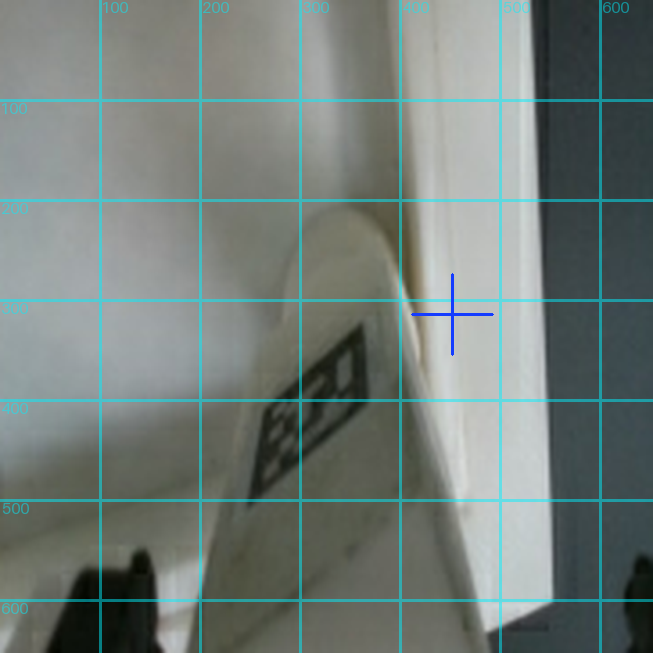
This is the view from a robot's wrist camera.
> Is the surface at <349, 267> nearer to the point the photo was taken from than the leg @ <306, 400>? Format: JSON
{"answer": false}
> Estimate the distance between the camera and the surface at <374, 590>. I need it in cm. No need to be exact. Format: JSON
{"answer_cm": 6}
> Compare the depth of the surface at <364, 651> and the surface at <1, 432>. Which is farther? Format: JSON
{"answer": "surface at <1, 432>"}
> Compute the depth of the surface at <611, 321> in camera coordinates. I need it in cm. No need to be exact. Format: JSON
{"answer_cm": 16}
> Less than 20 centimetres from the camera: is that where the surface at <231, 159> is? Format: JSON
{"answer": true}
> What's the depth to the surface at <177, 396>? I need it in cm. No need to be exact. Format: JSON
{"answer_cm": 16}
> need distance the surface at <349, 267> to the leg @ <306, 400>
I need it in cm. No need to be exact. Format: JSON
{"answer_cm": 4}
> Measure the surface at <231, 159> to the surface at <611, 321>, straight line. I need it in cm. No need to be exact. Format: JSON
{"answer_cm": 11}
